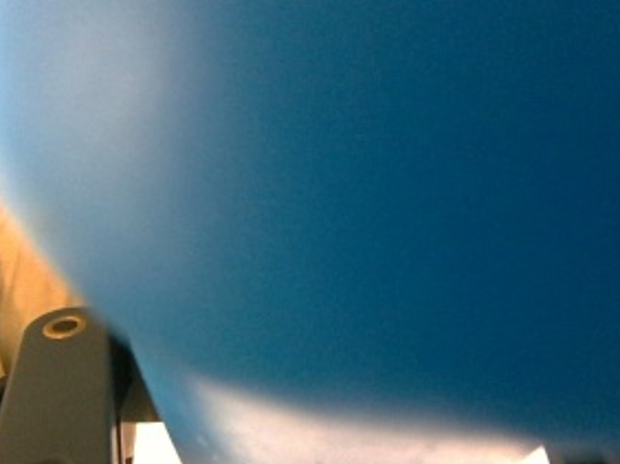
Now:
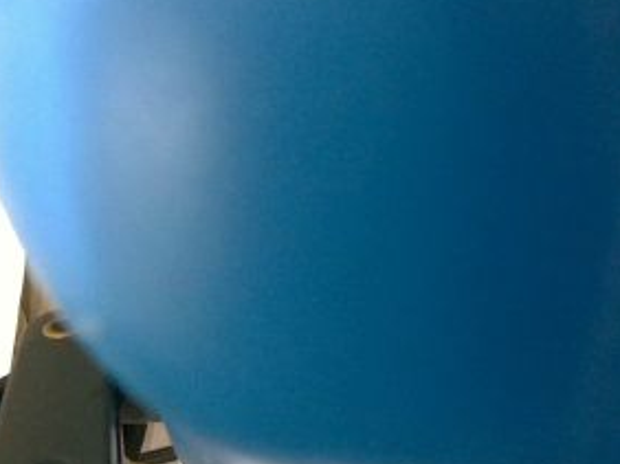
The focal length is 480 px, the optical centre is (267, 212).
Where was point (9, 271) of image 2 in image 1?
out of view
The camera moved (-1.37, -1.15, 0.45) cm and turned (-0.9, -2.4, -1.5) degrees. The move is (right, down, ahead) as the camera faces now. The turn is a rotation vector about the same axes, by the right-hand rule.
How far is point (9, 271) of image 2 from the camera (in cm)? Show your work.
Match in image 1: out of view, so can't triangulate
Depth ≈ 31.6 cm
